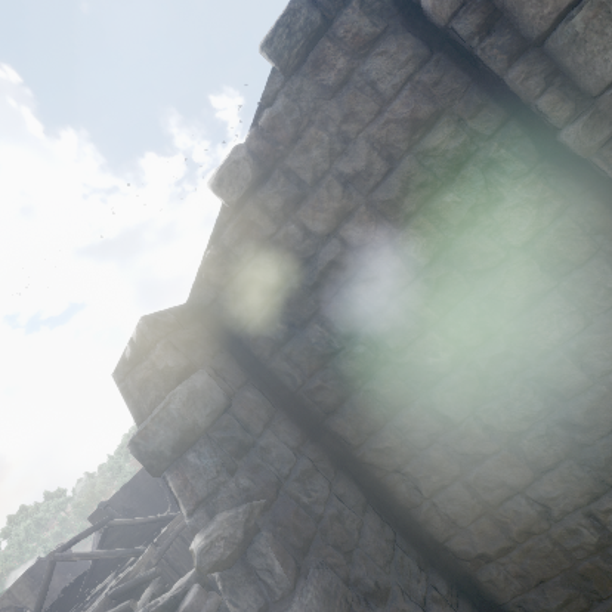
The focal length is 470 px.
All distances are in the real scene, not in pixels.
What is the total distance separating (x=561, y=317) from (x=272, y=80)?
3.71m

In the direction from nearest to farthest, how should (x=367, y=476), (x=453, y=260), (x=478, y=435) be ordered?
(x=453, y=260) < (x=478, y=435) < (x=367, y=476)

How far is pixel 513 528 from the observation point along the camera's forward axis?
5.19 meters

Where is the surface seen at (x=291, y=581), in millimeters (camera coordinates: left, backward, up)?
(112, -3965, -2244)

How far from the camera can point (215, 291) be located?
5.59 metres

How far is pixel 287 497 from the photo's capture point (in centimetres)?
461

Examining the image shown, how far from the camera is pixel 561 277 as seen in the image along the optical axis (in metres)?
4.43

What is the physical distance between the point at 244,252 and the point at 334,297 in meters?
1.15

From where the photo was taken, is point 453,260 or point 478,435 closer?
point 453,260

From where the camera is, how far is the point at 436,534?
5.49 m

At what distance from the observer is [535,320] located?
459 cm

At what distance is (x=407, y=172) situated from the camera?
15.1 feet

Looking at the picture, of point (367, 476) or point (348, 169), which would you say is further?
point (367, 476)

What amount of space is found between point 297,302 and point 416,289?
1.31 metres

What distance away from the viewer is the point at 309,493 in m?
4.88

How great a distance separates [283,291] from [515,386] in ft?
8.60

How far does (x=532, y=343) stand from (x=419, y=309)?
1139 mm

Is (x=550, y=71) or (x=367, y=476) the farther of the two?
(x=367, y=476)

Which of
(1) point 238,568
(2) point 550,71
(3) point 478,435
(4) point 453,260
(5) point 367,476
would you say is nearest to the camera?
(2) point 550,71

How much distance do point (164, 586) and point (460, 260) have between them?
21.8 metres

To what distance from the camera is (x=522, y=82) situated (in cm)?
389

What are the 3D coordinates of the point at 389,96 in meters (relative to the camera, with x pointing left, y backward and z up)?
(-0.81, -4.50, 2.03)

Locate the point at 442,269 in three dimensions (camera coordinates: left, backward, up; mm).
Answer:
(-1381, -4740, 373)
